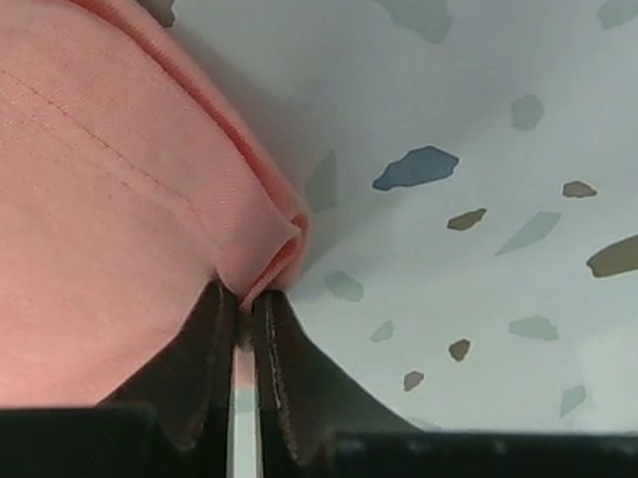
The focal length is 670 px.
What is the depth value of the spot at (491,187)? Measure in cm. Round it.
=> 13cm
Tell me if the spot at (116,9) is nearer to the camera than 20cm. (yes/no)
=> yes
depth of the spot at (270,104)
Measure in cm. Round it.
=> 12cm
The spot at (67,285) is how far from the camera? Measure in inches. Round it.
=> 6in
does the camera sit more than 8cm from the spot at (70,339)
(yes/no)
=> yes
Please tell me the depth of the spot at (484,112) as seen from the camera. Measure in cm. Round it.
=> 12cm
